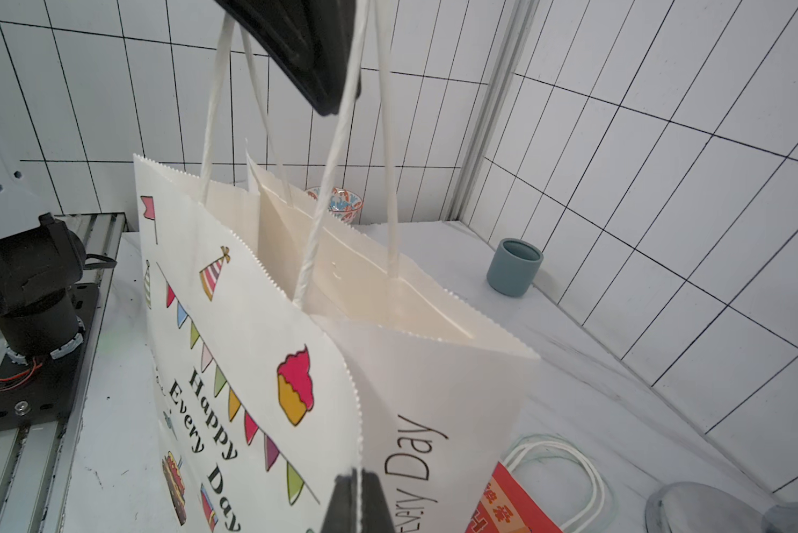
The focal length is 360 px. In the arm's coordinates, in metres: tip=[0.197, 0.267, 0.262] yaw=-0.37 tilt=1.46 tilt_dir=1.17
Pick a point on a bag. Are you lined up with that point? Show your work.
Bag: at (356, 372)
Spot straight below the gripper: below the image
Offset right in the image: about -0.003 m
Offset up in the image: about 0.027 m
Image right, in the arm's axes = (cos(yaw), sin(yaw)) = (cos(-0.37), sin(-0.37)) = (0.932, -0.362)
Image up, in the arm's axes = (-sin(yaw), cos(yaw)) = (0.362, 0.932)
Move = offset right * image right + offset up * image up = -0.003 * (0.932, -0.362) + 0.027 * (0.362, 0.932) = (0.007, 0.026) m
Goal = tip + move = (0.197, 0.267) + (0.007, 0.026) = (0.204, 0.293) m
Distance to move = sqrt(0.007^2 + 0.026^2) = 0.027 m
Lined up (within 0.02 m)? 0.027 >= 0.02, so no
